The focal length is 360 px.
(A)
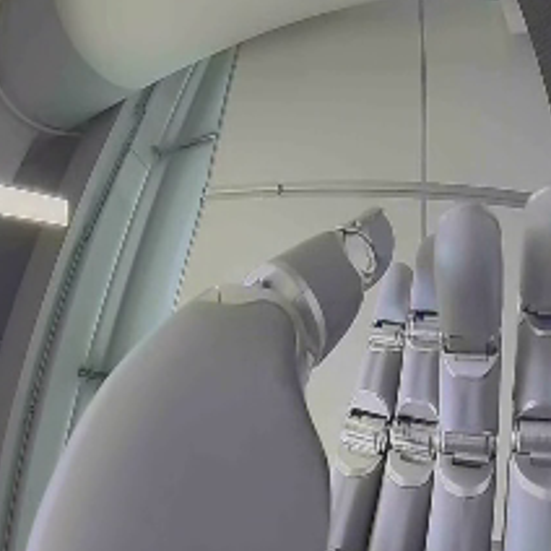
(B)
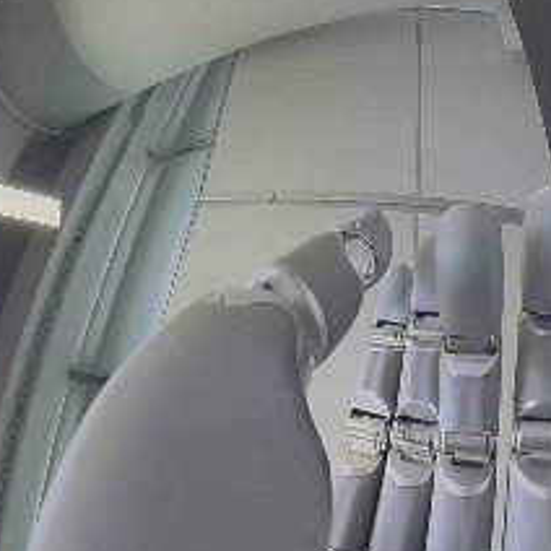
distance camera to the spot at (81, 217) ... 1.70m
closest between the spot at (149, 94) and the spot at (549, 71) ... the spot at (549, 71)
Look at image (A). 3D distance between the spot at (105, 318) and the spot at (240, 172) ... 0.97m
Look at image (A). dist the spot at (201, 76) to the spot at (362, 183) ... 1.80m
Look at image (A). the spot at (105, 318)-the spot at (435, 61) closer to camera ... the spot at (435, 61)
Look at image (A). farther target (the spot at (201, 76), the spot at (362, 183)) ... the spot at (201, 76)
